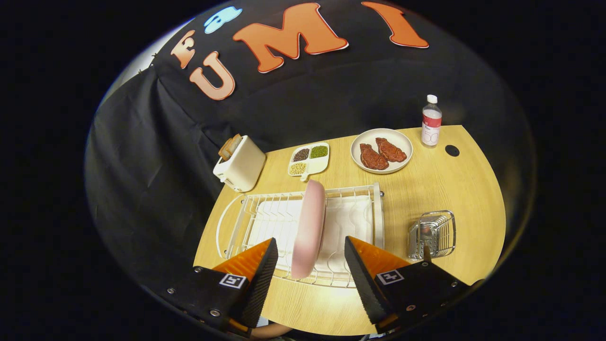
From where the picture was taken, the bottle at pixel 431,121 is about 30.0 cm away.
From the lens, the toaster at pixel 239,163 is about 50.3 cm away.
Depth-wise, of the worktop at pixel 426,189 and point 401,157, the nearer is the worktop at pixel 426,189.
